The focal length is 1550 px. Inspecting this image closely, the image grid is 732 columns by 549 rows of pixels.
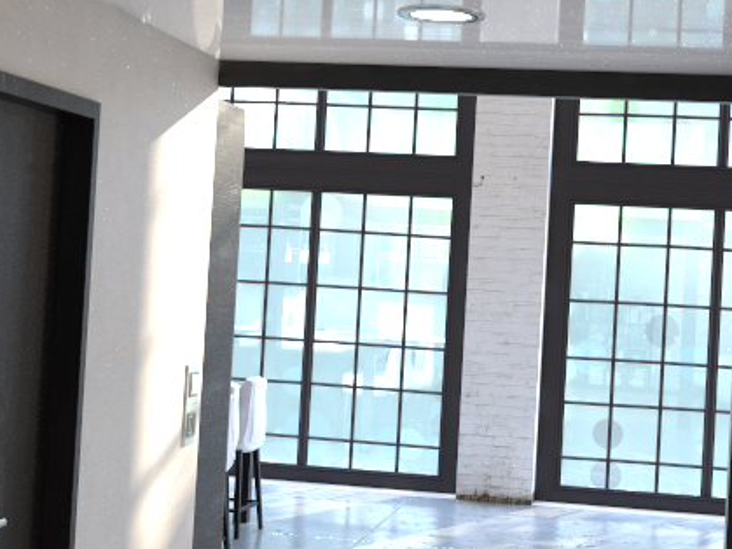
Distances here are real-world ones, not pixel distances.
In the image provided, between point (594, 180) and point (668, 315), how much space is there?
1.12 meters

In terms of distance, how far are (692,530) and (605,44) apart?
22.1 feet

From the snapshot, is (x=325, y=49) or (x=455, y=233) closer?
(x=325, y=49)

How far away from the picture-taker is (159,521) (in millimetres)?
4728

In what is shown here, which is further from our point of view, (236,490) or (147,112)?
(236,490)

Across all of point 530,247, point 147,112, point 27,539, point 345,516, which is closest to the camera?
point 27,539

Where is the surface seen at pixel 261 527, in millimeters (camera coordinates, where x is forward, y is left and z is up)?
(9565, 643, -1548)

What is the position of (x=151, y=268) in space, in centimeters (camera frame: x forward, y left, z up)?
(451, 62, 2)

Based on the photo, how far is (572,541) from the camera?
974cm

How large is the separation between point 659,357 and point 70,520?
26.0 ft

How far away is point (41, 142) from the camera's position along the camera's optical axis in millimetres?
3823

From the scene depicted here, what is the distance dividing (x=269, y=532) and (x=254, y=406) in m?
0.81

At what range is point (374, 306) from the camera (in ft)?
38.5

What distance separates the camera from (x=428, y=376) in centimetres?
1166

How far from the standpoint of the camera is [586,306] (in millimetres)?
11437

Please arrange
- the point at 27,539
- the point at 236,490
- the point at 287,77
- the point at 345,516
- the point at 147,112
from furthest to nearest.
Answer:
the point at 345,516, the point at 236,490, the point at 287,77, the point at 147,112, the point at 27,539

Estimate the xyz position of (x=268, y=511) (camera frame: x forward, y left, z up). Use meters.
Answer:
(10.26, 0.64, -1.56)

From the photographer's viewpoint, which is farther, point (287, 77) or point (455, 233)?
point (455, 233)

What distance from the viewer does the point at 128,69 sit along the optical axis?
4.23m

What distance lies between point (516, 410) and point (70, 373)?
24.6 ft

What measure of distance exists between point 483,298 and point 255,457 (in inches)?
98.8

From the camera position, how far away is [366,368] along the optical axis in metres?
11.8

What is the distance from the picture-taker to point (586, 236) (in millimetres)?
11443
